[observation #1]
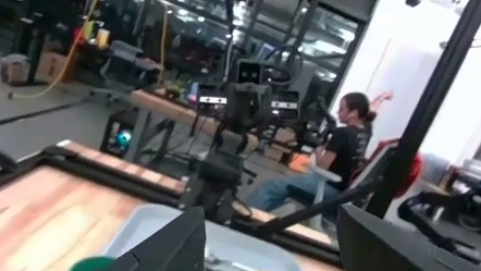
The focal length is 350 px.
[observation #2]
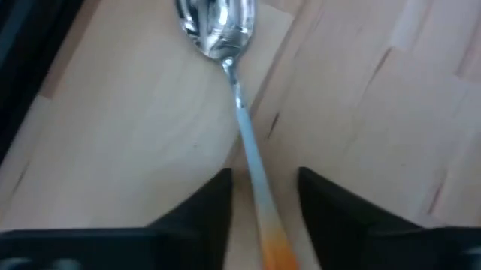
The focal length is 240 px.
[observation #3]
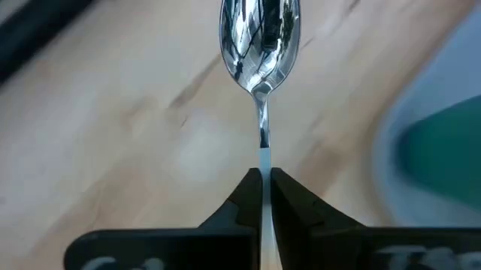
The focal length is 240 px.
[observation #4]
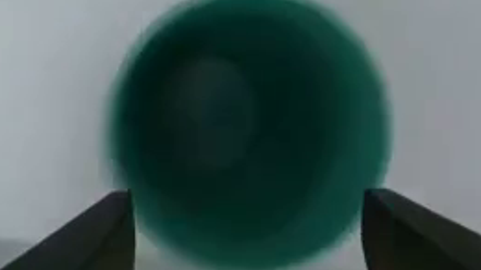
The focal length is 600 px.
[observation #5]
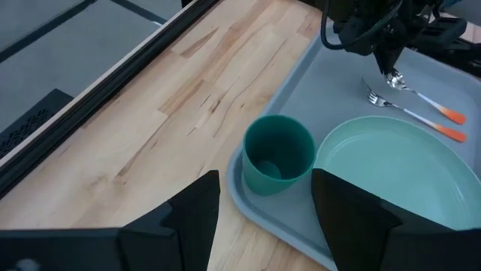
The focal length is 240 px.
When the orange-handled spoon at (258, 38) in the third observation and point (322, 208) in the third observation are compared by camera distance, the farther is the orange-handled spoon at (258, 38) in the third observation.
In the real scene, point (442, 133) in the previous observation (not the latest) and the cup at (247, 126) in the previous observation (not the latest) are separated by 0.09 m, point to point.
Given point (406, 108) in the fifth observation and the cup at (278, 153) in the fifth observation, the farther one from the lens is point (406, 108) in the fifth observation.
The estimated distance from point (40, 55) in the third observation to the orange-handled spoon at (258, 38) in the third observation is 0.17 m.
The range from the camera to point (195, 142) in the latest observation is 0.36 m.
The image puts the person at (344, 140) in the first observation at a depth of 2.45 m.
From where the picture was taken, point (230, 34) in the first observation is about 4.57 m away.
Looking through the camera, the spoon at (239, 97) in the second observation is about 0.09 m away.
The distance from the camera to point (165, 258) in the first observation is 0.07 m.
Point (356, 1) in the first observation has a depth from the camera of 4.88 m.
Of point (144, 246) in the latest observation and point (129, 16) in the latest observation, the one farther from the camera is point (129, 16) in the latest observation.
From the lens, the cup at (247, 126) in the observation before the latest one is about 0.26 m away.
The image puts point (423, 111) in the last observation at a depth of 0.44 m.
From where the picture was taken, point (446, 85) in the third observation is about 0.19 m away.
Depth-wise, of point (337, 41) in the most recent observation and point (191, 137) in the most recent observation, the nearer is point (191, 137) in the most recent observation.
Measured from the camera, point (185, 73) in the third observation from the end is 0.18 m away.
